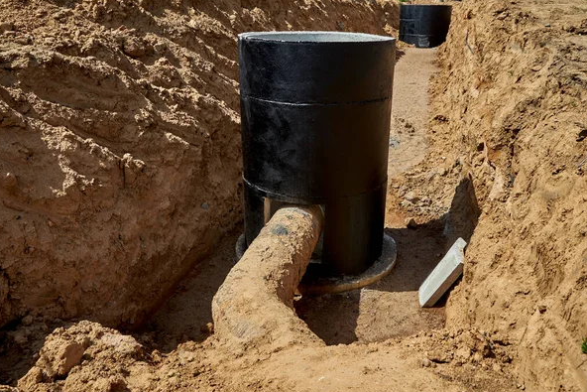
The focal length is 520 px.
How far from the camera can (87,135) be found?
527 centimetres

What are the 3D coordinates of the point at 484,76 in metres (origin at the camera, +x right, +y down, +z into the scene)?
(2.49, -1.55, 6.78)

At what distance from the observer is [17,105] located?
15.8 ft

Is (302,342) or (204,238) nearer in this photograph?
(302,342)

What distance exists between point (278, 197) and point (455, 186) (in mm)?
3116

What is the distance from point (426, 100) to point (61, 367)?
9.64 metres

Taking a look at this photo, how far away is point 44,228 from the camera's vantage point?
450cm

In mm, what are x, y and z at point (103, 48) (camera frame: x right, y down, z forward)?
(-2159, -1680, 5912)

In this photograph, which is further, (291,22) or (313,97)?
(291,22)

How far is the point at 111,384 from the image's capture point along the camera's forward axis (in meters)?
3.15

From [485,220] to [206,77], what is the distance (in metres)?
4.19

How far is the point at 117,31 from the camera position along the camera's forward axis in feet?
21.2

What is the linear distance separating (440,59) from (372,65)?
34.3 feet

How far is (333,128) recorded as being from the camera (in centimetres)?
476

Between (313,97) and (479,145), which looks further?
(479,145)

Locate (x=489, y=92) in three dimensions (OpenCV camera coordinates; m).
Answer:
(2.33, -1.23, 6.19)

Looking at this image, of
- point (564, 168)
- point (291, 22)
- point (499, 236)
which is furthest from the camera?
point (291, 22)

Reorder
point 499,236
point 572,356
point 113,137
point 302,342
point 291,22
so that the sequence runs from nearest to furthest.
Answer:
point 572,356, point 302,342, point 499,236, point 113,137, point 291,22

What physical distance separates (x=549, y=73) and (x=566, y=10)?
8.86ft

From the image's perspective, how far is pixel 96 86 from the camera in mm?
5560

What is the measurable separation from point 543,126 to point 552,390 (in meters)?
2.45

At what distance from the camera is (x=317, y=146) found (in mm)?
4802

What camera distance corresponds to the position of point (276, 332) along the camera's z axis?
128 inches
